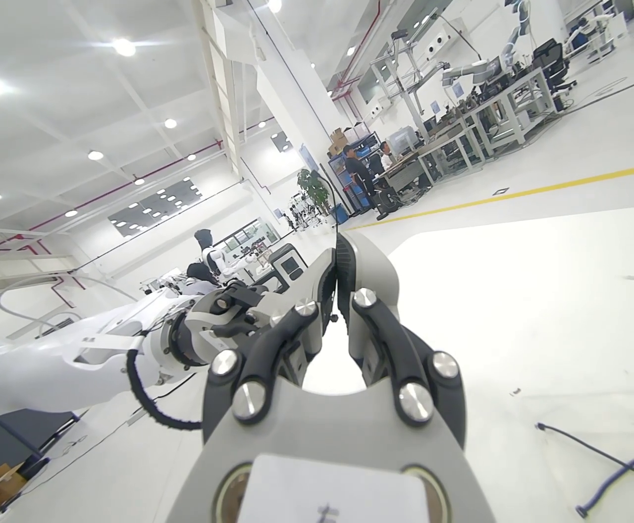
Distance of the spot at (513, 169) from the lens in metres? It's about 2.69 m away.
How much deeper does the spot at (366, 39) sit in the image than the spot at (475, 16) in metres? Roughly 1.51 m farther from the camera.
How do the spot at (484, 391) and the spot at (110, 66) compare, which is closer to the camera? The spot at (484, 391) is closer to the camera.
